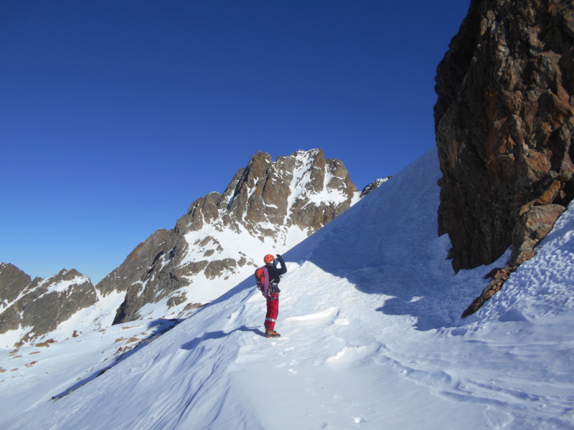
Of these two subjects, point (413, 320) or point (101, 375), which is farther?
point (101, 375)

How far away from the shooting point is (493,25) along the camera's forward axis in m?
11.6

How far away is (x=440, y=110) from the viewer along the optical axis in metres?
16.9

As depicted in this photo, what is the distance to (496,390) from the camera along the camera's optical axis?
447cm

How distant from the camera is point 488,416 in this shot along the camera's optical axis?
3934 millimetres

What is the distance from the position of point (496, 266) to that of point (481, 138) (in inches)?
183

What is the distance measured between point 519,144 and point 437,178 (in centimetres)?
1521

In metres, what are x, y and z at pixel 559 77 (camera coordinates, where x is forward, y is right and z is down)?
(9.67, 7.97, -4.04)

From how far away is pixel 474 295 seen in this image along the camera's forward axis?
379 inches

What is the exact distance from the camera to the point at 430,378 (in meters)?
5.44

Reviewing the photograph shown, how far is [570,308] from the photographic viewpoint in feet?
18.9

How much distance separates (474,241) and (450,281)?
1.77 m

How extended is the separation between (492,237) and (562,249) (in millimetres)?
3819

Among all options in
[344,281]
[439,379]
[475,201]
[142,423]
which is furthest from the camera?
[344,281]

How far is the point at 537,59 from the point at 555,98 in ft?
5.10

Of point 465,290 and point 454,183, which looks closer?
point 465,290

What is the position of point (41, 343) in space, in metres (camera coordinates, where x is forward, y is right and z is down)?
(28.64, -21.24, 11.16)

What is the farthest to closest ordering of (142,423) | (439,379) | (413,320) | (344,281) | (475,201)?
(344,281) → (475,201) → (413,320) → (142,423) → (439,379)

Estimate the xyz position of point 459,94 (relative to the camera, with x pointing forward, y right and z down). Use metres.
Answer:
(13.07, 6.83, -4.75)

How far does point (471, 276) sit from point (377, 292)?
133 inches

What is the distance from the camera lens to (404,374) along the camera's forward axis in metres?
5.86

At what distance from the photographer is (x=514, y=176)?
10.3 meters

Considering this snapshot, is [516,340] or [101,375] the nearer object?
[516,340]
